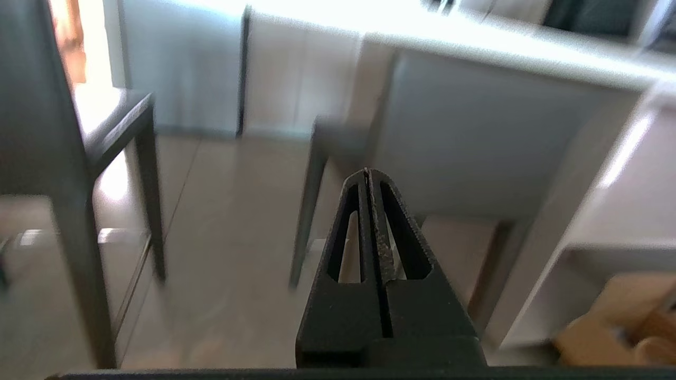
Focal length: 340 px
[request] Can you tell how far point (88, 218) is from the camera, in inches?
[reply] 19.3 in
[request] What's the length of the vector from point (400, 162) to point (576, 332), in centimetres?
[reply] 78.7 cm
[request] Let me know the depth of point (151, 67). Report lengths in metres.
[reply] 1.913 m
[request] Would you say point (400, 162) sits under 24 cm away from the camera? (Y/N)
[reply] N
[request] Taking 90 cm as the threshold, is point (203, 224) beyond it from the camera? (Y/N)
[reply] Y
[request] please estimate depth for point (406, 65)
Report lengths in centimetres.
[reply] 47.5 cm
